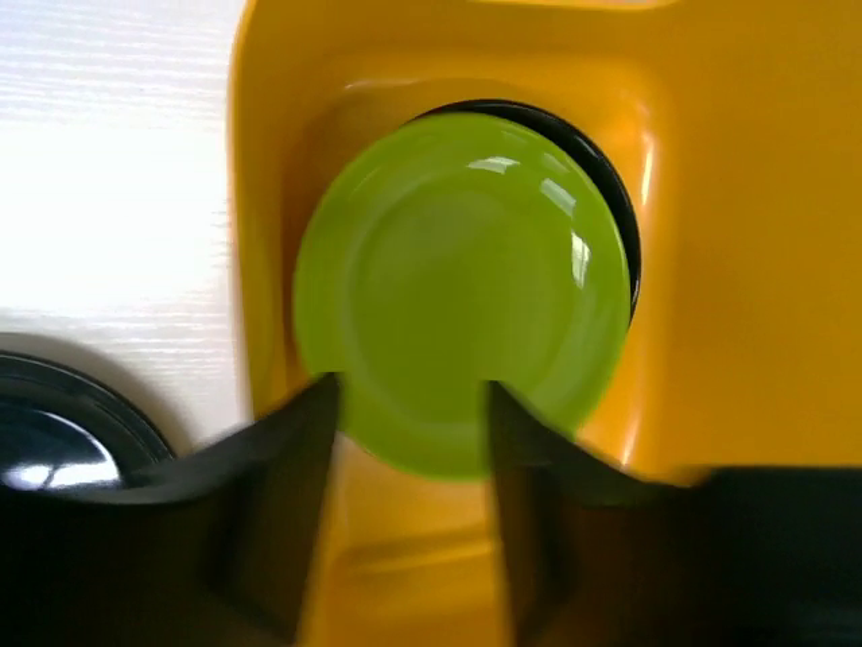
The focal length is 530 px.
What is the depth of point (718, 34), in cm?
19.0
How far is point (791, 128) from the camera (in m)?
0.197
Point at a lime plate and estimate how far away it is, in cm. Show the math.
Pixel: (462, 259)
Endpoints: (374, 145), (518, 393)
Apparent span = sqrt((518 - 374)**2 + (393 - 145)**2) = 287 px
Real span ~ 12.7 cm
Depth = focal length * real span / apparent span = 530 * 12.7 / 287 = 23.5 cm
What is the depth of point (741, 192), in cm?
22.3
